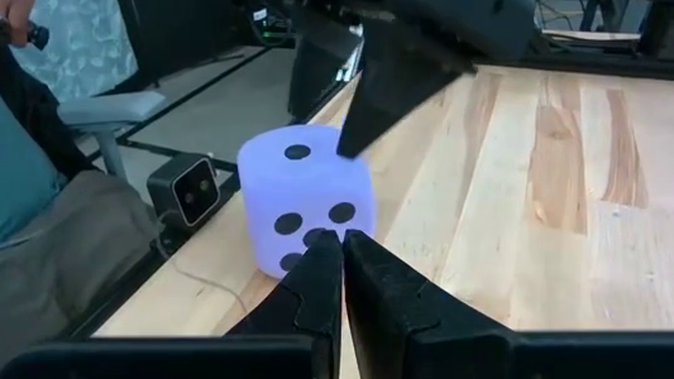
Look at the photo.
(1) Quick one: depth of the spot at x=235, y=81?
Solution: 2875 millimeters
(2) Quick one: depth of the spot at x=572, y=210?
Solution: 333 millimeters
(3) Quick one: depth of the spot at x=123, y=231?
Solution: 573 millimeters
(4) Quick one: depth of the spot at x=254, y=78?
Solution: 2900 millimeters
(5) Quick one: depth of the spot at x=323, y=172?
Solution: 244 millimeters
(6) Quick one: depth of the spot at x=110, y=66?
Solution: 2431 millimeters
